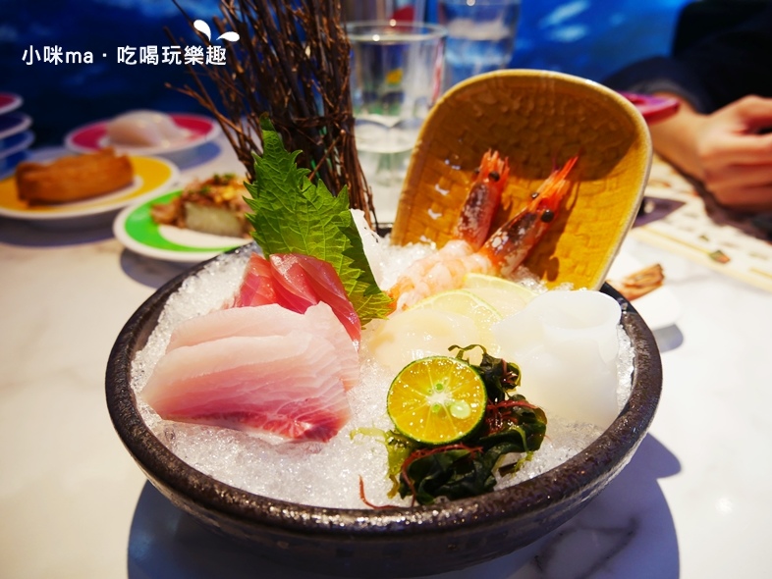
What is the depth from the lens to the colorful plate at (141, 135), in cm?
63.7
